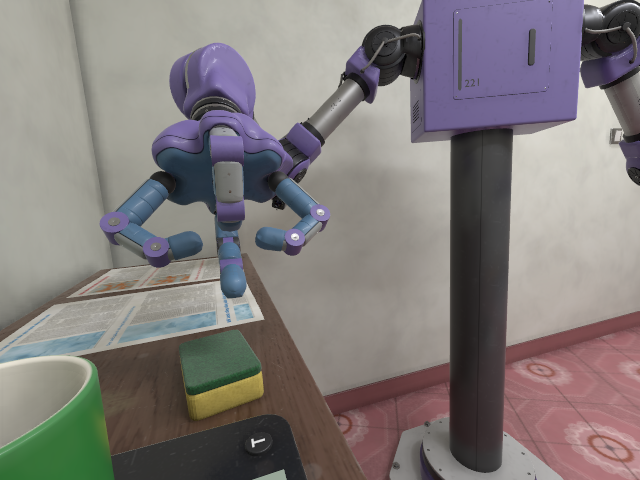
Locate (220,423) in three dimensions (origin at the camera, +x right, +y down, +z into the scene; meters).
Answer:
(-0.082, 0.152, 0.255)

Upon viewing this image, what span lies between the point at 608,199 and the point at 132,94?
2.410 metres

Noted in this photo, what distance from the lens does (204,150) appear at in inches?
11.16

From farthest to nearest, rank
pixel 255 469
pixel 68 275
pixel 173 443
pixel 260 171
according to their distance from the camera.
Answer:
pixel 68 275, pixel 260 171, pixel 173 443, pixel 255 469

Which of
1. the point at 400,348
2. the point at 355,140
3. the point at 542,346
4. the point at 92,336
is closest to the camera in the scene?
the point at 92,336

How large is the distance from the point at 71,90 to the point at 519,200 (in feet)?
6.113

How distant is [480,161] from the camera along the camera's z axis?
0.779m

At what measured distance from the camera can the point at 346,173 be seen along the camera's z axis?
49.55 inches

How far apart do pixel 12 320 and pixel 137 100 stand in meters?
0.758

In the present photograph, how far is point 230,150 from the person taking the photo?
0.212 metres

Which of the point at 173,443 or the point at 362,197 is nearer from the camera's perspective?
the point at 173,443

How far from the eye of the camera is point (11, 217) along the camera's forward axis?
560 mm

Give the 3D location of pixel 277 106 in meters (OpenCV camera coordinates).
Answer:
(-0.157, -0.494, 1.141)

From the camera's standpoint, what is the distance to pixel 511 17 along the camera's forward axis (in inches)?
27.12

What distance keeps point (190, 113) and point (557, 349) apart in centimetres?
223.4

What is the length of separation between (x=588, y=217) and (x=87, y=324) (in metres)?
2.281

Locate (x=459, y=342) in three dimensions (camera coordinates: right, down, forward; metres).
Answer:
(0.402, 0.295, 0.889)

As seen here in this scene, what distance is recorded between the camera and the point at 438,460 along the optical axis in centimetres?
95.8

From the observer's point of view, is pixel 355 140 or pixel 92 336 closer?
pixel 92 336

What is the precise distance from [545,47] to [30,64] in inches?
44.90

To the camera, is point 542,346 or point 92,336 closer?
point 92,336

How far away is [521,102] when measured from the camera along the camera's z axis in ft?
2.345

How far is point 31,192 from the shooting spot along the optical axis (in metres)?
0.628
